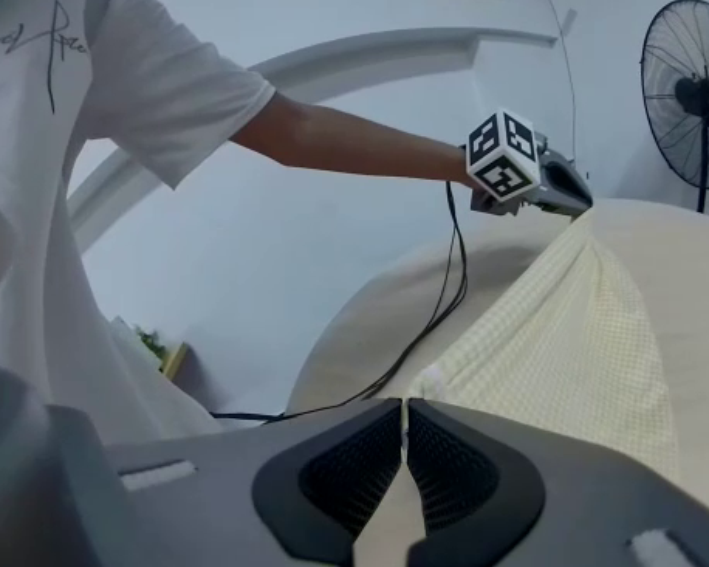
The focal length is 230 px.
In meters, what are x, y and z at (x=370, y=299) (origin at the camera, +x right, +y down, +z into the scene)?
(0.036, 0.037, 0.529)

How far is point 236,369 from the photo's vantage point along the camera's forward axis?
1.113 m

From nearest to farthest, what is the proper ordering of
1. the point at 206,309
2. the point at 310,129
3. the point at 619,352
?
the point at 619,352, the point at 310,129, the point at 206,309

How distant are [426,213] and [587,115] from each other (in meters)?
1.187

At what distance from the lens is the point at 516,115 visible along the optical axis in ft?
0.669

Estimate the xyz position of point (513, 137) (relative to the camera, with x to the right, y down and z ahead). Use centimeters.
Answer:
(17.1, -17.1, 19.9)

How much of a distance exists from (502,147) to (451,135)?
0.957 meters

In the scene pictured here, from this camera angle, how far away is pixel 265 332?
1.078 meters

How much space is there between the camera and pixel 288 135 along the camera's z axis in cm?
28.2

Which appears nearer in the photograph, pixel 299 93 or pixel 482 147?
pixel 482 147

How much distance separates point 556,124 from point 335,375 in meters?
1.645

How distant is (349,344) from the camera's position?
0.431m

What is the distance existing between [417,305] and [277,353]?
36.03 inches

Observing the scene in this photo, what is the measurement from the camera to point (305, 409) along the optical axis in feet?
1.149

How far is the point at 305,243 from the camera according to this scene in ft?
3.232

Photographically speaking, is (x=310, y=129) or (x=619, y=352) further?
(x=310, y=129)

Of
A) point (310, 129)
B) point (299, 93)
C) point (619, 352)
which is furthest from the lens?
point (299, 93)

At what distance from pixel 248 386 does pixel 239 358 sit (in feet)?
0.609

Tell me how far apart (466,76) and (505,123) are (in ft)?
3.558

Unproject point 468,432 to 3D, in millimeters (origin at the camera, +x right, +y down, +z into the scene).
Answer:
(37, 53, 66)

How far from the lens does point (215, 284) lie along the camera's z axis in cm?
95.4

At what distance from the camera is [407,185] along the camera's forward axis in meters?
0.975

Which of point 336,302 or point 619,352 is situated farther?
point 336,302
